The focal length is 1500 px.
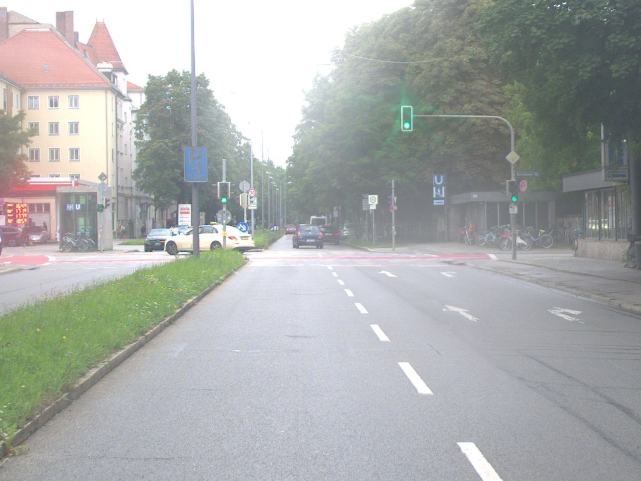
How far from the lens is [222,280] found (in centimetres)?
3289

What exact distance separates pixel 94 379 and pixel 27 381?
2.35 meters

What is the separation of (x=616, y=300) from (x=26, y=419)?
21.6 metres

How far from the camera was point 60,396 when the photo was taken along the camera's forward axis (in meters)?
11.6

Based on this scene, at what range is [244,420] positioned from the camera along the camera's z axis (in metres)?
11.5

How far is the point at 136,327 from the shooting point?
1732 cm

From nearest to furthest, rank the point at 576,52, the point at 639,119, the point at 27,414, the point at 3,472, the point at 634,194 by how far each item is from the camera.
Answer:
the point at 3,472 < the point at 27,414 < the point at 576,52 < the point at 639,119 < the point at 634,194

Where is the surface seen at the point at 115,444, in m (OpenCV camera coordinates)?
(-1.40, 1.39, 10.25)

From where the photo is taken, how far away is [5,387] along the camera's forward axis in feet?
36.1

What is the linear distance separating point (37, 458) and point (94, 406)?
108 inches

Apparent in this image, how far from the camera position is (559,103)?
112 feet

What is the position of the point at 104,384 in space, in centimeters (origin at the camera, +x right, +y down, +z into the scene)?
(-195, 130, 1357)

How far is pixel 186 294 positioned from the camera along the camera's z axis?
2439 cm

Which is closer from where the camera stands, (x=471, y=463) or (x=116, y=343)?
(x=471, y=463)

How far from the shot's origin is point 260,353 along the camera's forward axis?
17.4 meters

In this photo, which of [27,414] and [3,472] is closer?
[3,472]

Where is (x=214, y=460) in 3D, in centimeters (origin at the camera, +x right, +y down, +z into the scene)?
(-68, 140, 963)

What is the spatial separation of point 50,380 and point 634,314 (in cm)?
1650

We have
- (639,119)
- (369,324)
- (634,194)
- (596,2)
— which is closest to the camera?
(369,324)

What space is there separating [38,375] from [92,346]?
9.22 feet

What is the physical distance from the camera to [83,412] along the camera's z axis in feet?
39.3

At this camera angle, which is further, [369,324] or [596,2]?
[596,2]

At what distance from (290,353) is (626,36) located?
43.4ft
